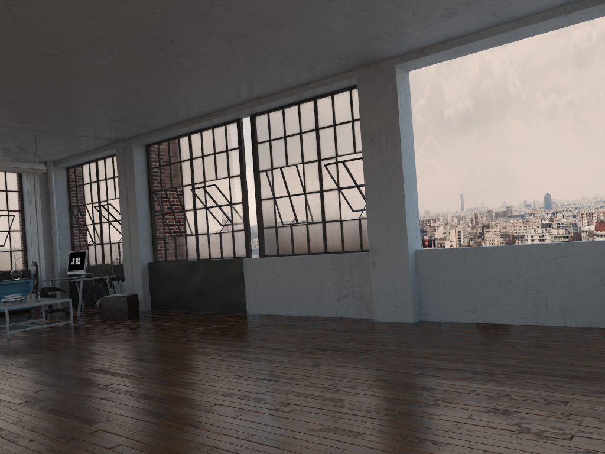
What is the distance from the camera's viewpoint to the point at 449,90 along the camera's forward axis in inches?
1338

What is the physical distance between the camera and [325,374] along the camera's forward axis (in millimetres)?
4233

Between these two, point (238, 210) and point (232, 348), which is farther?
point (238, 210)

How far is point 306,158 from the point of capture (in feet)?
25.4

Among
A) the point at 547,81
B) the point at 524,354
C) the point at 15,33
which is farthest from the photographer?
the point at 547,81

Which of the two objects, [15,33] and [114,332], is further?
[114,332]

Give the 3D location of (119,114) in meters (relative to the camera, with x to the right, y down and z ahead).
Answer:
(-2.86, -1.97, 8.16)

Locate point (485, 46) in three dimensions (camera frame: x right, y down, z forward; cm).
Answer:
(210, -223, 601)

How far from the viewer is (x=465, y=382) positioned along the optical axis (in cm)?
373

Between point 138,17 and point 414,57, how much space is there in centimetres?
319

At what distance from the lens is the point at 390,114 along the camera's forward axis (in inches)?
256

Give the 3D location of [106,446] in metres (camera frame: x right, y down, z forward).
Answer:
(-1.11, 1.16, 2.97)

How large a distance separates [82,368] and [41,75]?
350 centimetres

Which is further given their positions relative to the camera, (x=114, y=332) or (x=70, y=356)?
(x=114, y=332)

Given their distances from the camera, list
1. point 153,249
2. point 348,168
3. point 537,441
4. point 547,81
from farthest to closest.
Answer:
point 547,81
point 153,249
point 348,168
point 537,441

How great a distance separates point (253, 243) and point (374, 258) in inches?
1403

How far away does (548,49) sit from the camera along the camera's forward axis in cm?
2802

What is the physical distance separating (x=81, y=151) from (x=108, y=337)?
5.31 meters

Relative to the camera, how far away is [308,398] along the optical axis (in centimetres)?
363

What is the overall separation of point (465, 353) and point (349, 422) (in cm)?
191

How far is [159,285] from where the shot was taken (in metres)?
9.80

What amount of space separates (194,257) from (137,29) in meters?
4.91

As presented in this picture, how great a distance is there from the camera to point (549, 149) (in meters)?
28.3
